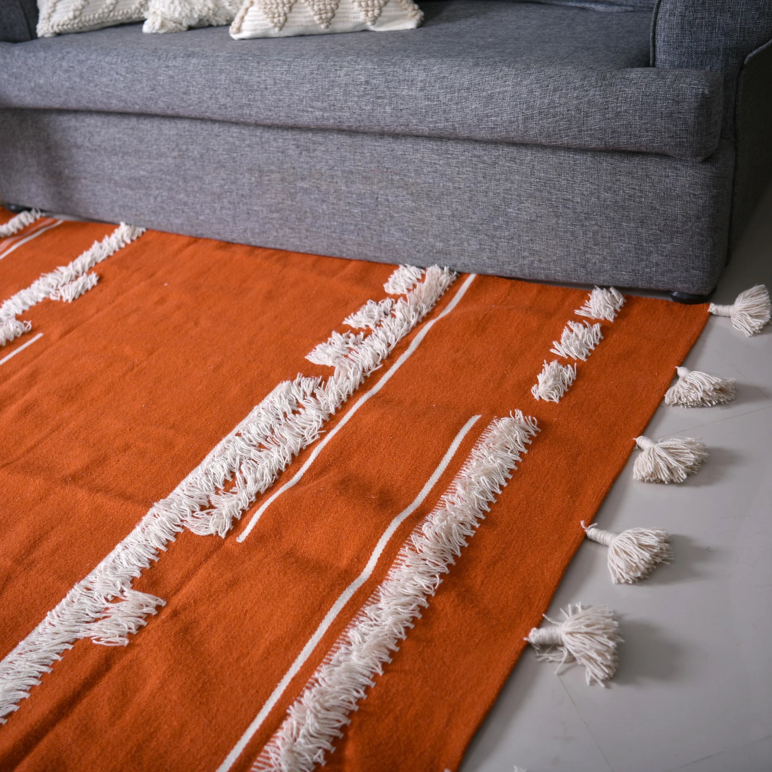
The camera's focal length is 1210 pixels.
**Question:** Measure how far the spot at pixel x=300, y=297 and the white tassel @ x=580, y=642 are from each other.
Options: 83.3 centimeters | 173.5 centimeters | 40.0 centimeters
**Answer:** 83.3 centimeters

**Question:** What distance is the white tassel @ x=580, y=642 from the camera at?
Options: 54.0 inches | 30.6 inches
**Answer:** 54.0 inches

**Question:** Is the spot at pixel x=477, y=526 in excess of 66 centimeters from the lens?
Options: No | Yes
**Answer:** Yes

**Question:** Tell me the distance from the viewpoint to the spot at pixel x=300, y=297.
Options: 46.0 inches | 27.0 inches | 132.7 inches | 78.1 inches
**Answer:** 78.1 inches

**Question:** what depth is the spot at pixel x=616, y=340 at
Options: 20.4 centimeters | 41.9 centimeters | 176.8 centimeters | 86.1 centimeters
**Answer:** 176.8 centimeters

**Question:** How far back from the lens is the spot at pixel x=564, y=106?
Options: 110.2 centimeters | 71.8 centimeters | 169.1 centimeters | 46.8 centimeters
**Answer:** 169.1 centimeters

